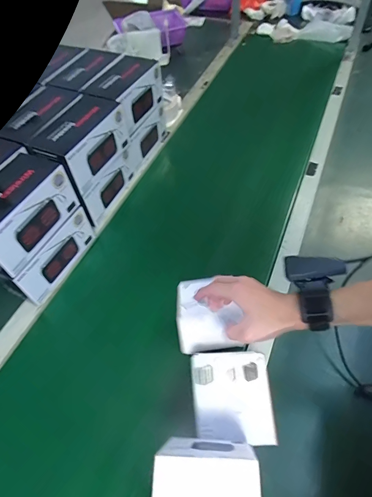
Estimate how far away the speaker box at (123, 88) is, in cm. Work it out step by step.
Opposite edges: (124, 55), (130, 136)
Actual span ~ 19.9 cm
Span in the image = sqrt((130 - 124)**2 + (136 - 55)**2) = 81 px
Focal length ~ 320 px
Depth = focal length * actual span / span in the image = 320 * 19.9 / 81 = 78.6 cm
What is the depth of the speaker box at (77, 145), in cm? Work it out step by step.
Opposite edges: (120, 105), (63, 164)
Actual span ~ 17.6 cm
Span in the image = sqrt((120 - 63)**2 + (164 - 105)**2) = 82 px
Depth = focal length * actual span / span in the image = 320 * 17.6 / 82 = 68.7 cm
